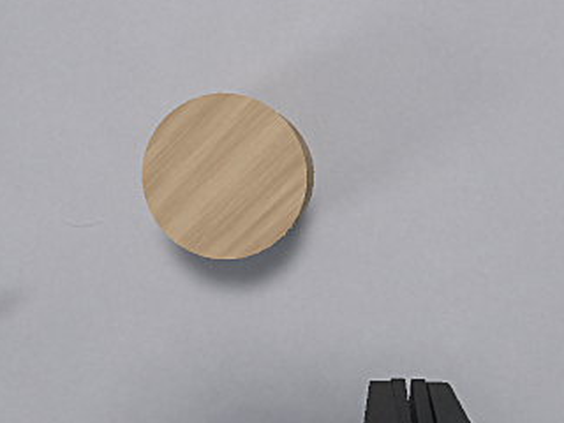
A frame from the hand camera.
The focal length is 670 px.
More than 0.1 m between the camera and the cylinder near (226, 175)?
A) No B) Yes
B)
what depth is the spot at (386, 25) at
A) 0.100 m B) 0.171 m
B)
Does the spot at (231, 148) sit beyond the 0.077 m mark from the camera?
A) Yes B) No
A)
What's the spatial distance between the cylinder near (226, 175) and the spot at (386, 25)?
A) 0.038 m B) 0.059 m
B)
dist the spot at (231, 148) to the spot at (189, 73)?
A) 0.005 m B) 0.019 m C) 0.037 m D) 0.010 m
C)
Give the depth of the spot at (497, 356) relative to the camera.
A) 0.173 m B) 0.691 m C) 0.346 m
A)
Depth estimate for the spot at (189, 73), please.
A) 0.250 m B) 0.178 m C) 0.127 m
B)
